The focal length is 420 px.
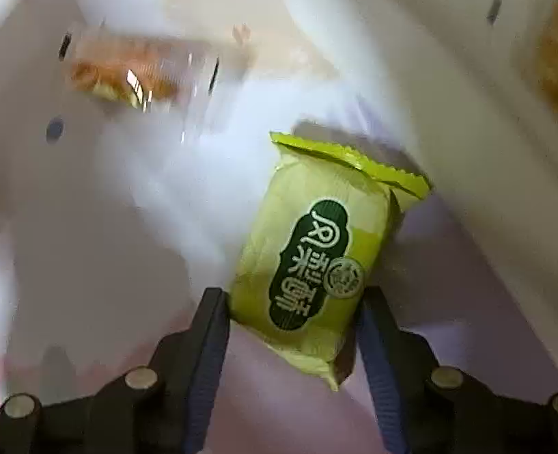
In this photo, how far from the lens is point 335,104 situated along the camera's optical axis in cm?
14.2

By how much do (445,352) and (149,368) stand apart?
0.094m

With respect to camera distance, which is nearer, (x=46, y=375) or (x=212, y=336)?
(x=212, y=336)

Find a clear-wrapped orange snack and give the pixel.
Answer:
(133,68)

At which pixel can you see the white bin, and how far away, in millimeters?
(460, 102), 62 millimeters

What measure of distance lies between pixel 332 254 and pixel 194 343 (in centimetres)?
4.2

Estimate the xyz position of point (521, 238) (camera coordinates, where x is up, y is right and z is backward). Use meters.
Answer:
(-0.004, 0.052, -0.080)

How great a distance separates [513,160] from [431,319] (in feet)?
0.274

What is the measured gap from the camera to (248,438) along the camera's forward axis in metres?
0.139

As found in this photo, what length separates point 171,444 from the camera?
6.8 centimetres

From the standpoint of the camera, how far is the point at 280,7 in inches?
5.88

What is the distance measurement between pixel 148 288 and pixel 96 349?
0.121ft

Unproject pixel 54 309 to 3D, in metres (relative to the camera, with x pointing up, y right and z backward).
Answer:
(-0.037, -0.096, -0.159)

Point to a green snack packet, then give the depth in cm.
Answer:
[324,253], 11.0 cm

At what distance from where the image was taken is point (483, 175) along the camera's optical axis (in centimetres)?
7.7

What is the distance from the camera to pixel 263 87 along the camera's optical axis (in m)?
0.148

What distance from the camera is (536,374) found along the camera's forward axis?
0.394ft

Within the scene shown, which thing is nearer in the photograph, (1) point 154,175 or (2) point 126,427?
(2) point 126,427

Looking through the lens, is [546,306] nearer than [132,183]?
Yes

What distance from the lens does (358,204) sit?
4.27 inches
